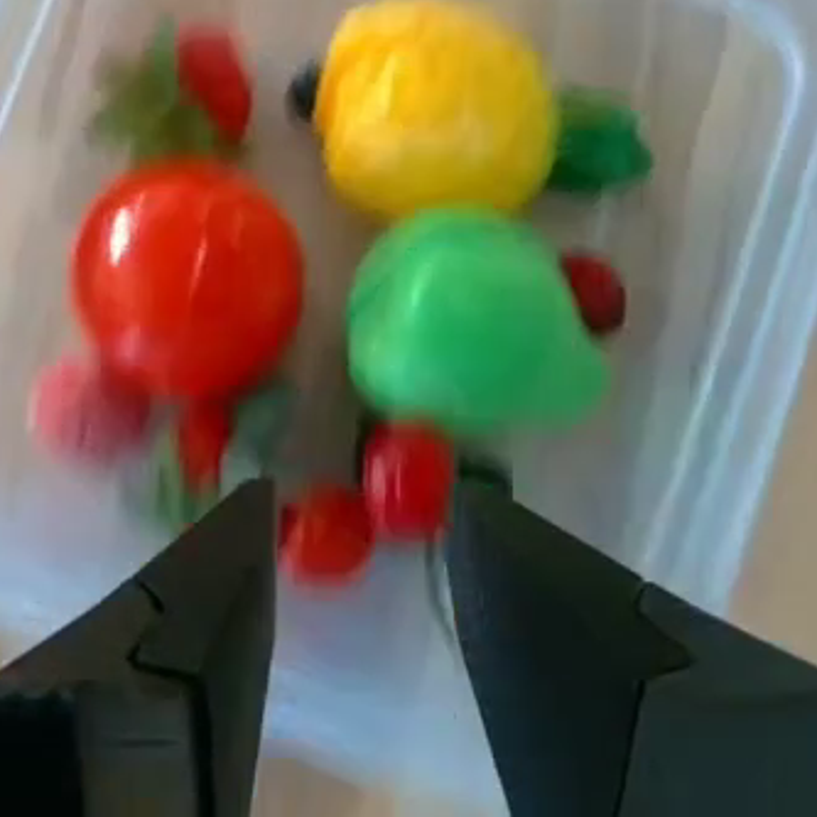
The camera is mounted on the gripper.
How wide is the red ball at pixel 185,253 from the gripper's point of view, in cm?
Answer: 5.1cm
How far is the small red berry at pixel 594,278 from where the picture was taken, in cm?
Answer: 19.2cm
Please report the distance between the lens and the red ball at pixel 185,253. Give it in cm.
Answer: 17.0cm
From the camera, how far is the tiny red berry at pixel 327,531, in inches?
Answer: 7.3in
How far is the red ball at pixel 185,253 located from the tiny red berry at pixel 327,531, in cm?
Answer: 7.1cm
